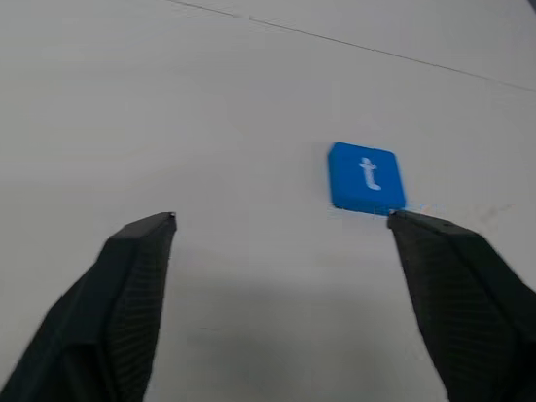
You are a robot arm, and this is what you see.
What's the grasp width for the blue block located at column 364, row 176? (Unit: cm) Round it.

4

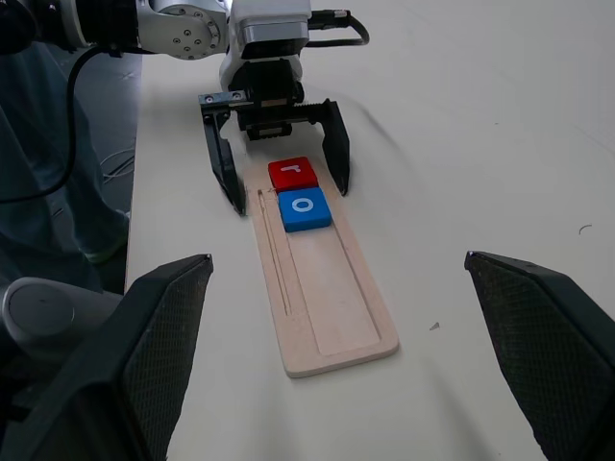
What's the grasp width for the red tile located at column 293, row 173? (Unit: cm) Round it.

3

